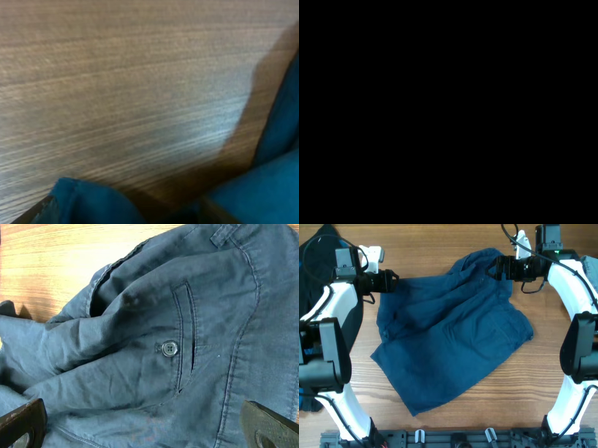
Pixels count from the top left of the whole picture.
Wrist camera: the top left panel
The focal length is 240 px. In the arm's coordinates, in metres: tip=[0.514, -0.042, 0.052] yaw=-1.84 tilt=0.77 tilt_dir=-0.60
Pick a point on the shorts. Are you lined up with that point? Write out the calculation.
Shorts: at (93, 217)
Where the gripper would land if lowered vertically: (104, 200)
Error right in the image ≈ -0.006 m
Error up in the image ≈ -0.009 m
Image right, in the arm's axes = (cos(yaw), sin(yaw)) = (cos(-1.84), sin(-1.84)) = (-0.266, -0.964)
Image up, in the arm's axes = (-sin(yaw), cos(yaw)) = (0.964, -0.266)
Move = error right × image right + error up × image up = -0.006 × (-0.266, -0.964) + (-0.009) × (0.964, -0.266) = (-0.007, 0.008) m
Target = tip + move = (0.514, -0.042) + (-0.007, 0.008) = (0.507, -0.034) m
Distance to move = √((-0.007)² + 0.008²) = 0.011 m
Lined up (within 0.02 m)? 0.011 < 0.02, so yes
